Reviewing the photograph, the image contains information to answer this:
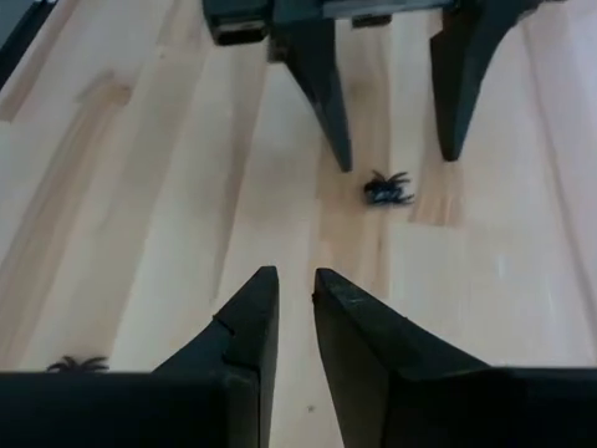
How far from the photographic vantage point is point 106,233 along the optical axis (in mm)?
221

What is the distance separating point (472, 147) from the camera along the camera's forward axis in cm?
26.1

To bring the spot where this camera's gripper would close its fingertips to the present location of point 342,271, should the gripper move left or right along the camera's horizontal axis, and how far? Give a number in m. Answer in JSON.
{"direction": "right", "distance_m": 0.022}

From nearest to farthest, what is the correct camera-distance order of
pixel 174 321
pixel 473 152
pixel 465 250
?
pixel 174 321 → pixel 465 250 → pixel 473 152

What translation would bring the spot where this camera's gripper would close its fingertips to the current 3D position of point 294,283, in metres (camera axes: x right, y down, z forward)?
(-0.004, 0.013, 0.103)

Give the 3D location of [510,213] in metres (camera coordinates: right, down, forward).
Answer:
(0.119, -0.006, 0.239)

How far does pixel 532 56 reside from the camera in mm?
302

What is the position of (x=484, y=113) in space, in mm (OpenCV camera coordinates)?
(121, -72, 274)

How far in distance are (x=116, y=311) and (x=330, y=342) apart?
14.9cm

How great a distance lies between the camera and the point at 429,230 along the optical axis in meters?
0.232

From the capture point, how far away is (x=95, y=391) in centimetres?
3.3

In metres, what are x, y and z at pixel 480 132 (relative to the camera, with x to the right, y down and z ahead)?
(0.115, -0.058, 0.266)

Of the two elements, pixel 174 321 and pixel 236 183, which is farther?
pixel 236 183

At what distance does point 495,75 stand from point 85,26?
1.013 ft

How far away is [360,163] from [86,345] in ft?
0.596

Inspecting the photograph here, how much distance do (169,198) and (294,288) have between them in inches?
3.56

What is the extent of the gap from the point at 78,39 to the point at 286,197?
0.213m

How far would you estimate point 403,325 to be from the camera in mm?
76

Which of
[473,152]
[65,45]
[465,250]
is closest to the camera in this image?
[465,250]

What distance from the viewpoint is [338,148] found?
20.9 cm

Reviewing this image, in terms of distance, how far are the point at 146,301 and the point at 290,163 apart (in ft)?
0.379

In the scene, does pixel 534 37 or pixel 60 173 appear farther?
pixel 534 37

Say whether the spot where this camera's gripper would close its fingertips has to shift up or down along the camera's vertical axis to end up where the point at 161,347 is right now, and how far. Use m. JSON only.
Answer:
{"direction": "down", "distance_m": 0.043}

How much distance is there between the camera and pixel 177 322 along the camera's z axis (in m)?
0.200

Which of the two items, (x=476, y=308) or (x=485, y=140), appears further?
(x=485, y=140)

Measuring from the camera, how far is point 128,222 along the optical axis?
225mm

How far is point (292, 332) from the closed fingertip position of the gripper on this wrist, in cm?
9.8
